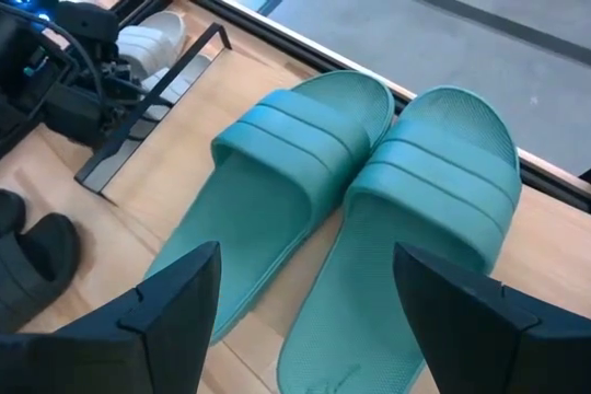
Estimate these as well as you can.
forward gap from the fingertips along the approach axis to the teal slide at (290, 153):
14.1 cm
